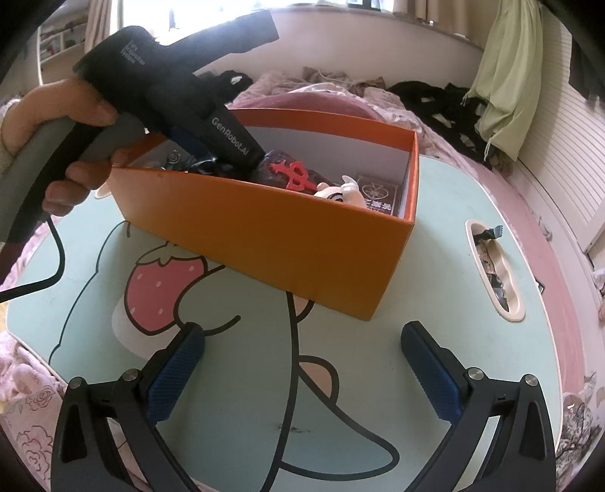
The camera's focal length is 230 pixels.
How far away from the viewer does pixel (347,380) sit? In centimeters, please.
9.9

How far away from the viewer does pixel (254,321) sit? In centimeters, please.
12.0

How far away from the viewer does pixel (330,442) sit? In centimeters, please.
7.9

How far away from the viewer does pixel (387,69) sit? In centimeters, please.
89.4

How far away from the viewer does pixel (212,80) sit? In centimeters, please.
101.2

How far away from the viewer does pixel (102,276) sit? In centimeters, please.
13.9

